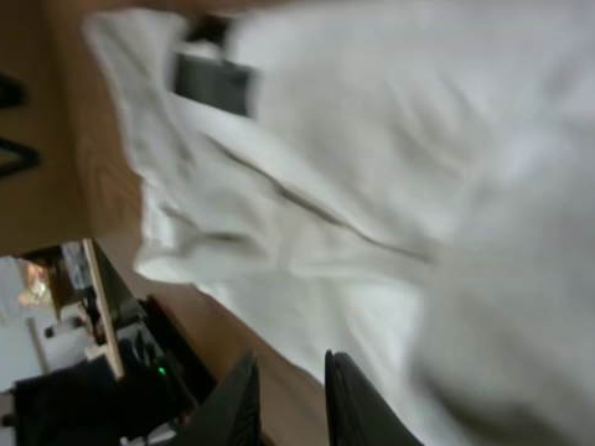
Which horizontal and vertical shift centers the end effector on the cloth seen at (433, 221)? 4.2 cm right, 1.9 cm up
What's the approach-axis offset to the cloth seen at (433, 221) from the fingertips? approximately 4.4 cm
